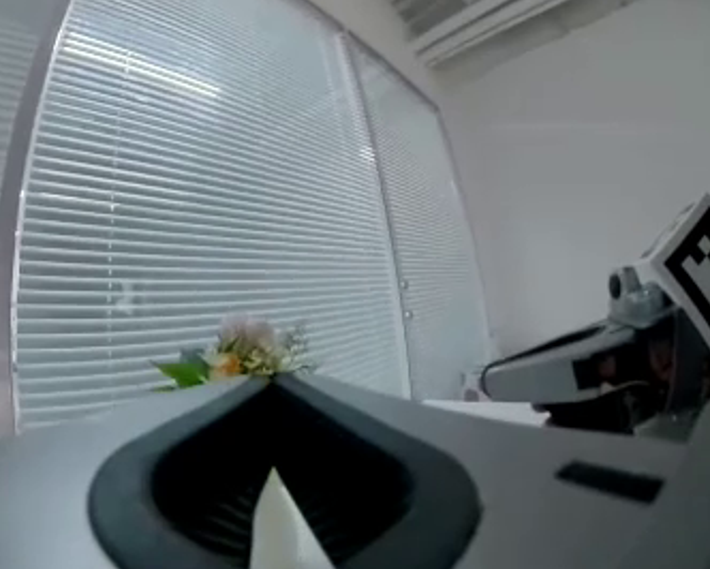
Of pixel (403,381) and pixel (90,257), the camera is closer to pixel (90,257).
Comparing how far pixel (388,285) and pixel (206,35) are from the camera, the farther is pixel (388,285).
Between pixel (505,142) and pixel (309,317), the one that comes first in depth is pixel (309,317).
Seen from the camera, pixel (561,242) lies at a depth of 1.91 m.
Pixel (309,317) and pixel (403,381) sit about 0.48 m from each other.
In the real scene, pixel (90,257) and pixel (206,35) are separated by 0.62 m, point to point.
